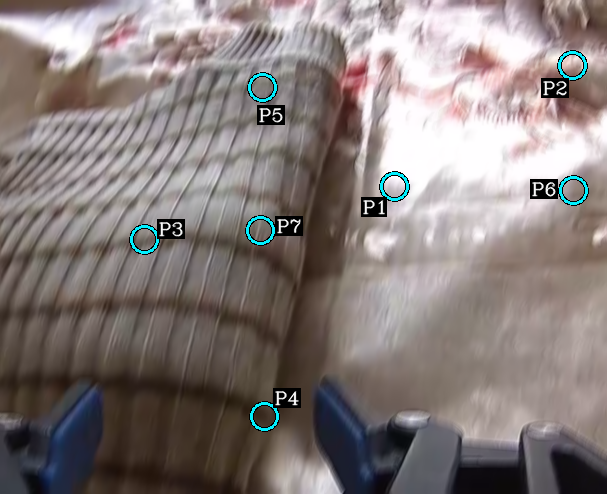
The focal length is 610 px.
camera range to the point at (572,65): 31 cm.
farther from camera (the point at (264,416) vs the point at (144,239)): The point at (144,239).
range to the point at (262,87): 28 cm.
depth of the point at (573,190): 25 cm.
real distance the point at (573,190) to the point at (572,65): 10 cm.
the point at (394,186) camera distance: 27 cm.
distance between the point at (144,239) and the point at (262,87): 10 cm.
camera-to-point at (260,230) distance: 22 cm.
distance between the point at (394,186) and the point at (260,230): 8 cm.
